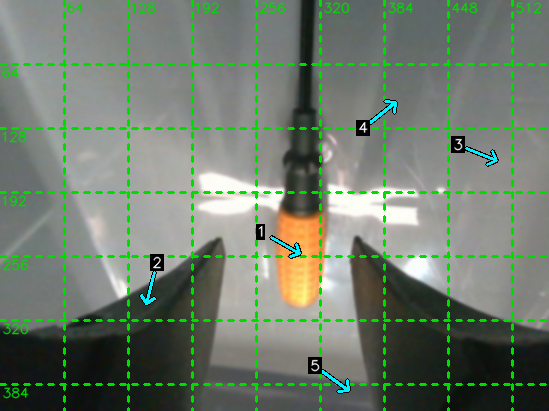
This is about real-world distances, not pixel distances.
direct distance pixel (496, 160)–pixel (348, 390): 0.197 m
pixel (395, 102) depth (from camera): 0.137 m
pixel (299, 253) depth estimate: 0.163 m
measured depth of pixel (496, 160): 0.144 m
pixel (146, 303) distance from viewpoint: 0.085 m
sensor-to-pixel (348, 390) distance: 0.263 m
